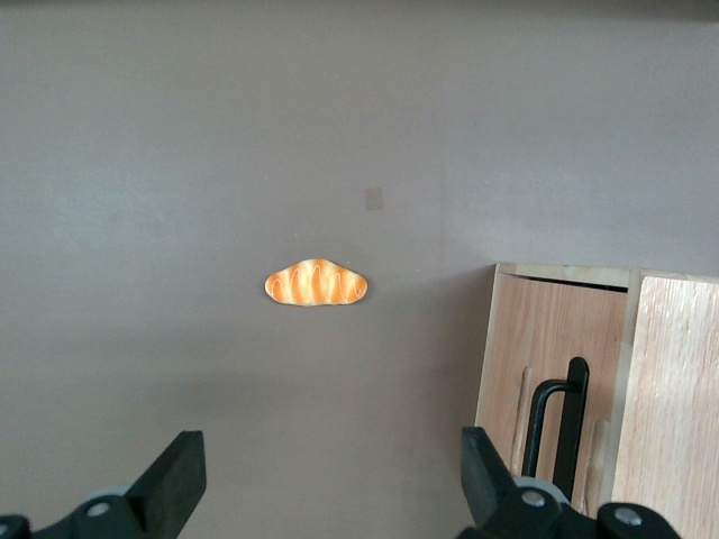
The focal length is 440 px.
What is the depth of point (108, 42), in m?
0.60
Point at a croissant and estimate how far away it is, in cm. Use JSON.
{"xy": [315, 285], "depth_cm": 57.3}
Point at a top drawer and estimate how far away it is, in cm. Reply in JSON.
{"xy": [538, 336], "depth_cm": 44.0}
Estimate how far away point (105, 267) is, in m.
0.61
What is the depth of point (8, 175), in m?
0.61
